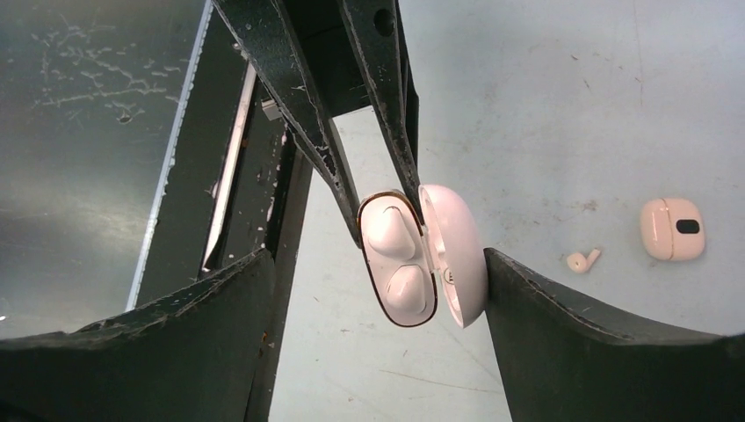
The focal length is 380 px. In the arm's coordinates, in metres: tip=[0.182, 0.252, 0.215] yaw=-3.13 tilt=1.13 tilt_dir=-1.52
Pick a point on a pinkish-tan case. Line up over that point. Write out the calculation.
Pinkish-tan case: at (671, 221)
Where the gripper would land: (373, 256)
Error right in the image ≈ 0.233 m
Error up in the image ≈ 0.045 m
Image right, in the arm's axes = (cos(yaw), sin(yaw)) = (cos(-3.13), sin(-3.13)) = (-1.000, -0.012)
Image up, in the arm's axes = (-sin(yaw), cos(yaw)) = (0.012, -1.000)
Move = error right × image right + error up × image up = 0.233 × (-1.000, -0.012) + 0.045 × (0.012, -1.000) = (-0.232, -0.048) m
Target = tip + move = (0.182, 0.252) + (-0.232, -0.048) = (-0.050, 0.204) m
Length of the move = √((-0.232)² + (-0.048)²) = 0.237 m
Lined up already (within 0.02 m)? 0.237 ≥ 0.02, so no
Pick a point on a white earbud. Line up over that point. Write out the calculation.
White earbud: at (578, 263)
Where the gripper would land: (373, 256)
Error right in the image ≈ 0.159 m
Error up in the image ≈ 0.014 m
Image right, in the arm's axes = (cos(yaw), sin(yaw)) = (cos(-3.13), sin(-3.13)) = (-1.000, -0.012)
Image up, in the arm's axes = (-sin(yaw), cos(yaw)) = (0.012, -1.000)
Move = error right × image right + error up × image up = 0.159 × (-1.000, -0.012) + 0.014 × (0.012, -1.000) = (-0.159, -0.016) m
Target = tip + move = (0.182, 0.252) + (-0.159, -0.016) = (0.023, 0.236) m
Length of the move = √((-0.159)² + (-0.016)²) = 0.160 m
Lined up already (within 0.02 m)? 0.160 ≥ 0.02, so no
